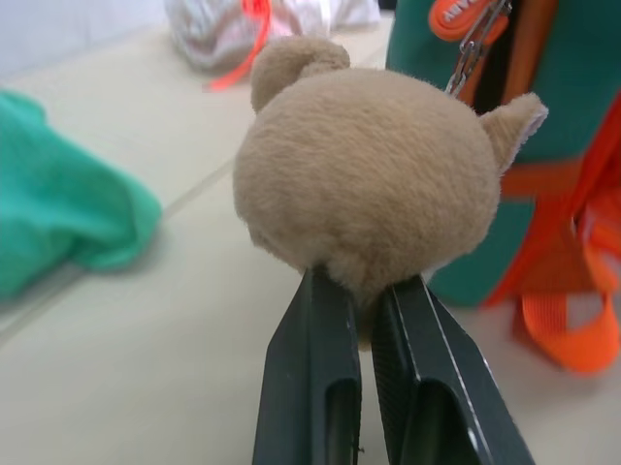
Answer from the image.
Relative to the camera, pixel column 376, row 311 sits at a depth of 7.4 cm.
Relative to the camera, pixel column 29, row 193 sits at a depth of 24.1 cm.
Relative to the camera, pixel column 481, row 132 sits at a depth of 7.9 cm.
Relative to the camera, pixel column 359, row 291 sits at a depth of 7.1 cm.
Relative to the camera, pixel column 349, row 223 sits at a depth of 6.9 cm.
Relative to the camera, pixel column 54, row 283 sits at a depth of 24.1 cm.
